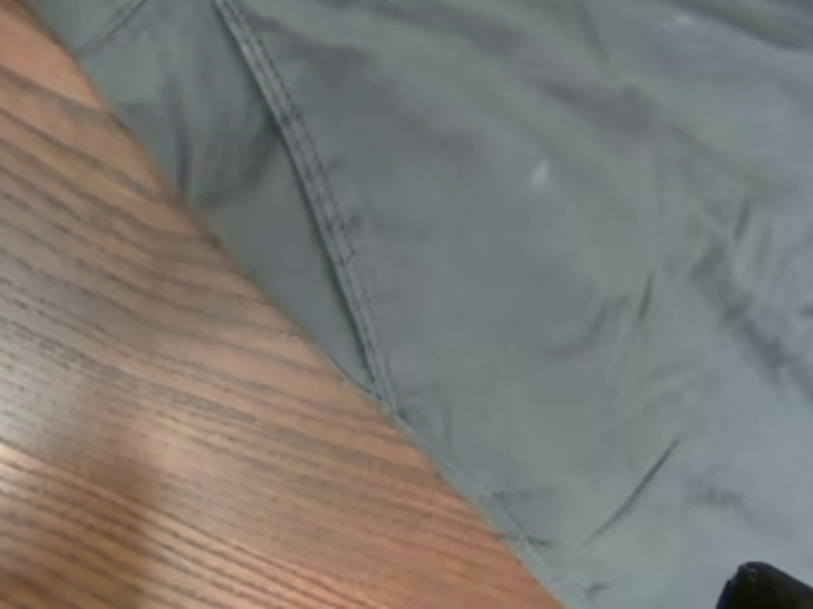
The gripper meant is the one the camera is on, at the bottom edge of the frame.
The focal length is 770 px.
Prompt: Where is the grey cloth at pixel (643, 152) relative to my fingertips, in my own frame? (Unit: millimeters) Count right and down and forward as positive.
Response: (103, -4, 203)

